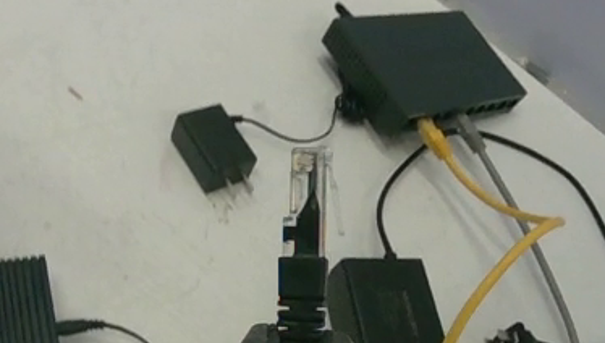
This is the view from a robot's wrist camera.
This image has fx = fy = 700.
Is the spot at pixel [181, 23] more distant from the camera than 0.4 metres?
Yes.
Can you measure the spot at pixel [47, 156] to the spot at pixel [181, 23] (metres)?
0.163 metres.
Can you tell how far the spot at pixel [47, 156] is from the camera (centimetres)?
43.5 centimetres.
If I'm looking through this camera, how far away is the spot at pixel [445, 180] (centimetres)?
54.7 centimetres.
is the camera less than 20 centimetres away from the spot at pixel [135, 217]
No.
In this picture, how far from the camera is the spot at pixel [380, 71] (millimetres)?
531 millimetres.
